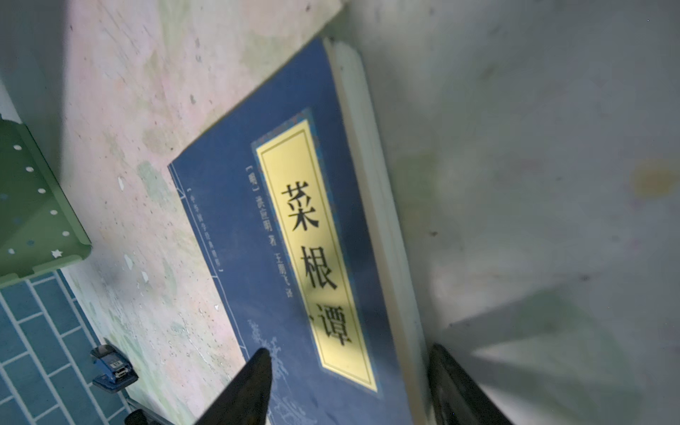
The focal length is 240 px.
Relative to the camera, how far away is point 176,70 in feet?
0.414

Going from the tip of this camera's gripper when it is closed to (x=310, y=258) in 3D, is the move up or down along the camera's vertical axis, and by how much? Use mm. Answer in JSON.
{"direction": "up", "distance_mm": 37}

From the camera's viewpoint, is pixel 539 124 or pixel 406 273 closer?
pixel 539 124

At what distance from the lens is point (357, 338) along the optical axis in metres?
0.091

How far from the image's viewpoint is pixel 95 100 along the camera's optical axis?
186 mm

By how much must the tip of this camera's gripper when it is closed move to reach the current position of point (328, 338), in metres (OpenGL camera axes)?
(-0.006, 0.005, -0.006)

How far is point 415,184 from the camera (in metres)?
0.080

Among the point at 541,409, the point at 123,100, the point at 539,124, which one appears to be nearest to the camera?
the point at 539,124

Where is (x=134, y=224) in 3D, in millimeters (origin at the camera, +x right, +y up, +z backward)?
(-197, -1, -223)

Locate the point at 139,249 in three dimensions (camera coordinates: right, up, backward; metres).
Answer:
(-0.204, -0.025, -0.237)

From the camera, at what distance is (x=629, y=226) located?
0.188 ft

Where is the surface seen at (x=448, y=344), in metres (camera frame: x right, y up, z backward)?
(0.039, -0.043, -0.091)

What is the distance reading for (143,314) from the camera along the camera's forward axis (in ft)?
0.974

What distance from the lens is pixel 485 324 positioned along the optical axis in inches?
3.23

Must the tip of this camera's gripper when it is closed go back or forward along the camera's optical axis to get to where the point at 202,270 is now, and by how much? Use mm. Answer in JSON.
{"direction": "forward", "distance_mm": 85}

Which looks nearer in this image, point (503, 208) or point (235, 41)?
point (503, 208)

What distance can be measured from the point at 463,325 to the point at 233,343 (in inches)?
6.90

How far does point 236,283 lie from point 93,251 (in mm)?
353

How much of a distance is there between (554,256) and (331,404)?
10.8cm

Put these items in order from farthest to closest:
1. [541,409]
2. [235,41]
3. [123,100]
[123,100] → [235,41] → [541,409]

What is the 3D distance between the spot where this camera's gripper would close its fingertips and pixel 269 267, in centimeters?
5.0

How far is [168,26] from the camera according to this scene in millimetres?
120

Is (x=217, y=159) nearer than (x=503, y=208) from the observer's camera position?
No

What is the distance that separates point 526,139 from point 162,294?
30.4 cm

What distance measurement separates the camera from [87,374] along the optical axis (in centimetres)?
56.3

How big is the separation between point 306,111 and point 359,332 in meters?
0.075
